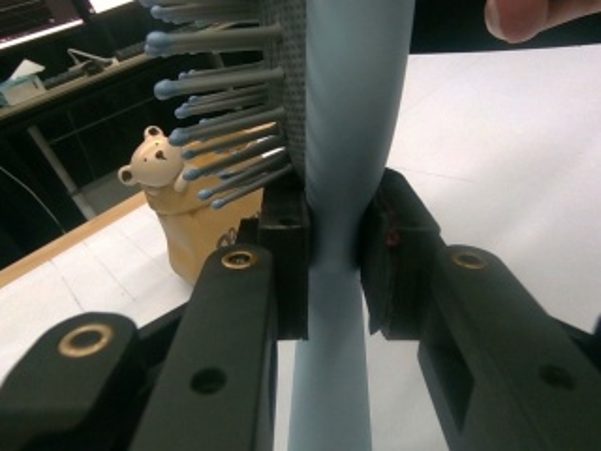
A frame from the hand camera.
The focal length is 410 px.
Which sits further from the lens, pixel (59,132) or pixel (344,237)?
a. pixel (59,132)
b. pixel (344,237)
a. pixel (59,132)
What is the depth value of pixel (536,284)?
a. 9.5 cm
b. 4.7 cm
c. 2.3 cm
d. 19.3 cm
d. 19.3 cm
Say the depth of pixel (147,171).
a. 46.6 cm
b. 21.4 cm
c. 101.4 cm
b. 21.4 cm
